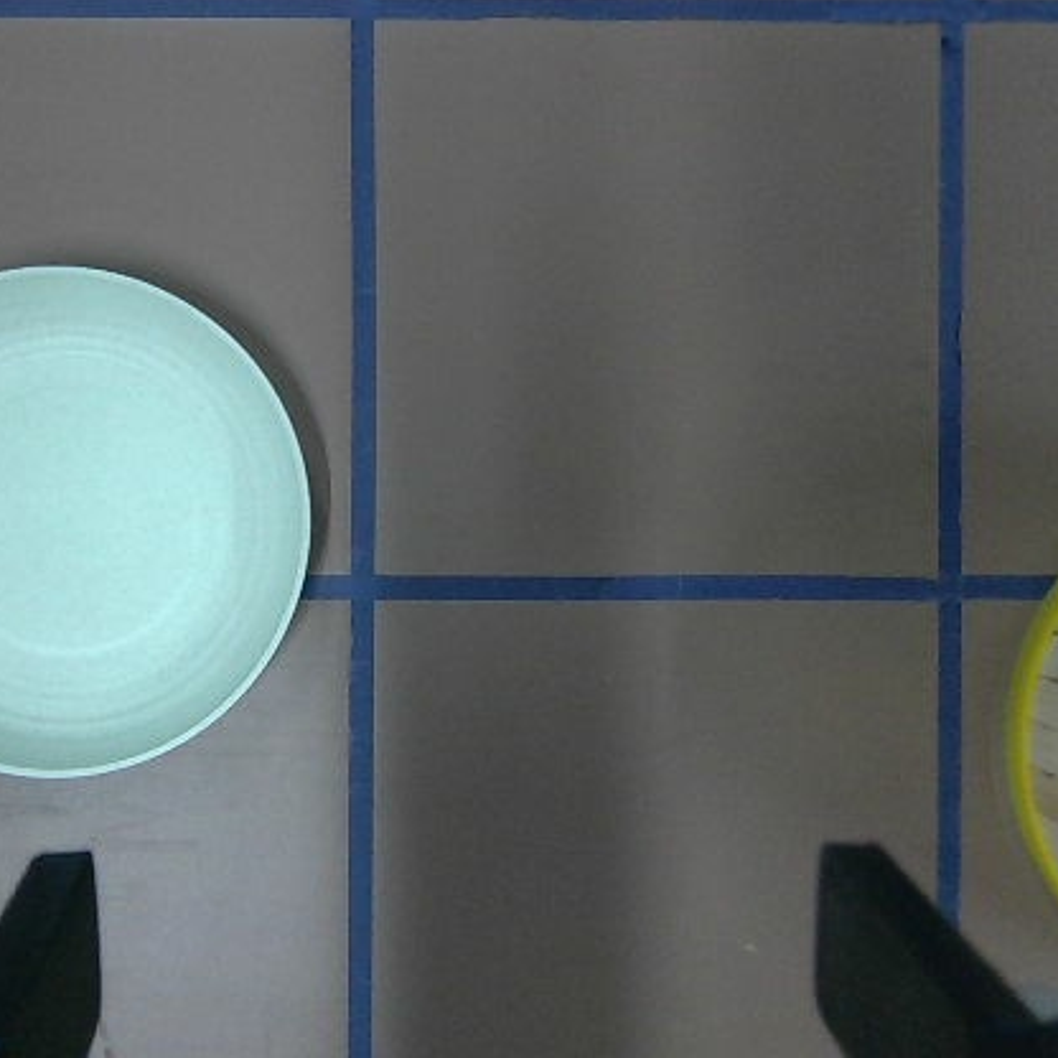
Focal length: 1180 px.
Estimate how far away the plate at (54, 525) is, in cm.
46.7
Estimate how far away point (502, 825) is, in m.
0.487
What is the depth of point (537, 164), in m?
0.492
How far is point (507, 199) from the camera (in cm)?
49.1
